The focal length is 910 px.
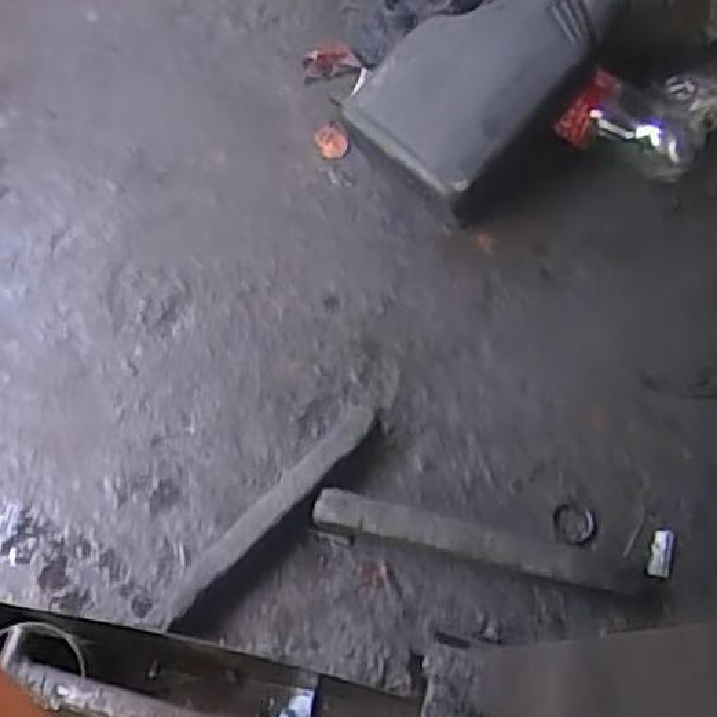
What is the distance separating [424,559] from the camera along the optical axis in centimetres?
94.9

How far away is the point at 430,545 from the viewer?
93.9cm

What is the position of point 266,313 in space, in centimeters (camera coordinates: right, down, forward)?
(-11.2, -5.5, 109.7)

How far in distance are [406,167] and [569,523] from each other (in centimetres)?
47.0

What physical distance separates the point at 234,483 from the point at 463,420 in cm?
26.1

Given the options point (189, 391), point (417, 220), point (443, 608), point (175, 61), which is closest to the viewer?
point (443, 608)

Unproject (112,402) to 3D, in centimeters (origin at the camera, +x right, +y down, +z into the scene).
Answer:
(-28.1, 5.0, 103.0)

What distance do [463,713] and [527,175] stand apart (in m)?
0.69

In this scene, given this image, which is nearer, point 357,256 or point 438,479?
point 438,479

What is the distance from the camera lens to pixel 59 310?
109.8cm

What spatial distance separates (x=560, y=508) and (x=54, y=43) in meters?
0.98

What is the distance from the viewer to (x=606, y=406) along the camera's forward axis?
103.1 cm

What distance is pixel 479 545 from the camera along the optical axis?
93.3 cm

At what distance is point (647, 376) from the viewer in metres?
1.04

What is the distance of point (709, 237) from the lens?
3.673ft

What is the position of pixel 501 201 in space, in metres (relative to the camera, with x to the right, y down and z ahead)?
(0.179, -0.197, 1.150)

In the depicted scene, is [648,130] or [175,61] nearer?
[648,130]

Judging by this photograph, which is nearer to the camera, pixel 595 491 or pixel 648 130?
pixel 595 491

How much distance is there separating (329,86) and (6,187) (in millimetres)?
459

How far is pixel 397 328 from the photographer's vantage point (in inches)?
42.88

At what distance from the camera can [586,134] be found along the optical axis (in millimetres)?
1190

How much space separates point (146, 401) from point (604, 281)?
561 mm

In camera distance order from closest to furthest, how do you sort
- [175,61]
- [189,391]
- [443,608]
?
[443,608], [189,391], [175,61]
